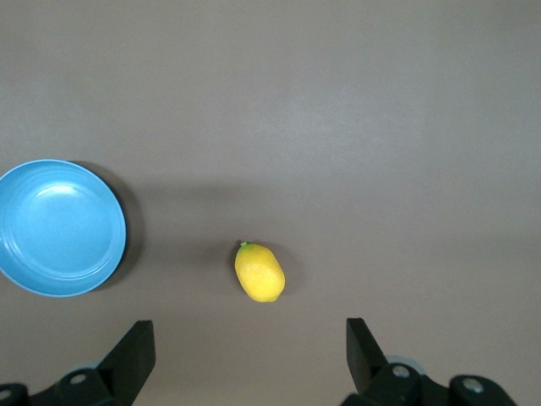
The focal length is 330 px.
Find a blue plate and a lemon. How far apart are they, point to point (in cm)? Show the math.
Blue plate: at (59, 227), depth: about 47.5 cm
Lemon: at (259, 272), depth: about 43.6 cm
Difference in the image plane: about 30.1 cm
Depth difference = 47.5 - 43.6 = 3.9 cm
Distance = sqrt(difference in the image plane^2 + depth difference^2) = sqrt(30.1^2 + 3.9^2) = 30.4 cm
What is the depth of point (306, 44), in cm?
45.1
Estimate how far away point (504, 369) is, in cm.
52.7
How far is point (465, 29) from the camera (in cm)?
45.0
